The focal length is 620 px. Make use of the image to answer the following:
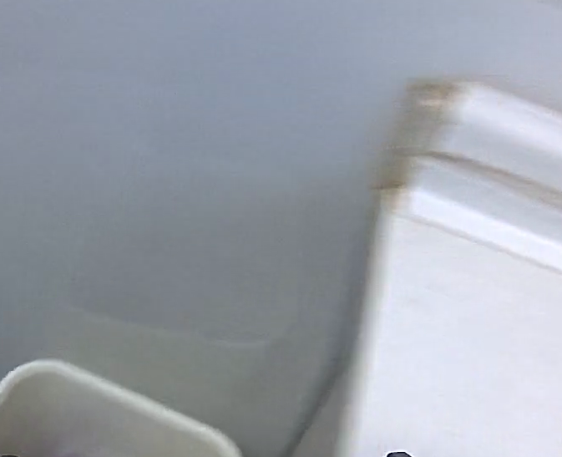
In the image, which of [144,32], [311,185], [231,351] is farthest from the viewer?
[231,351]

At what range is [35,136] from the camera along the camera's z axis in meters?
0.373

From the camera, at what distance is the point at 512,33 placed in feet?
0.904

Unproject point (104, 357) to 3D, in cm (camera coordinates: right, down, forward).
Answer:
(-16.0, 11.7, 54.8)

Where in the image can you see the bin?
(119, 395)

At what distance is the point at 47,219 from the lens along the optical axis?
42.6cm

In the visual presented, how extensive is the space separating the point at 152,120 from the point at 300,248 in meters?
0.124

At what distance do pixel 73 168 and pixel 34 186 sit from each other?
0.039 m

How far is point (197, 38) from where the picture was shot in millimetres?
309

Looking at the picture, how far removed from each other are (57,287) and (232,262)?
16.1 cm

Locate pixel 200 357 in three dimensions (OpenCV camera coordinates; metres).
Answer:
(-0.066, 0.107, 0.512)

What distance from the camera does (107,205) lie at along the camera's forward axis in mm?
406

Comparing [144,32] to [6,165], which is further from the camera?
[6,165]

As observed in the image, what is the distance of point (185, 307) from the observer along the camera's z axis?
1.526 ft

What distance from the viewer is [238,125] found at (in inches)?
13.45

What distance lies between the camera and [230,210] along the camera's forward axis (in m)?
0.388

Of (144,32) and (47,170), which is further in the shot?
(47,170)

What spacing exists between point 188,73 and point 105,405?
13.72 inches
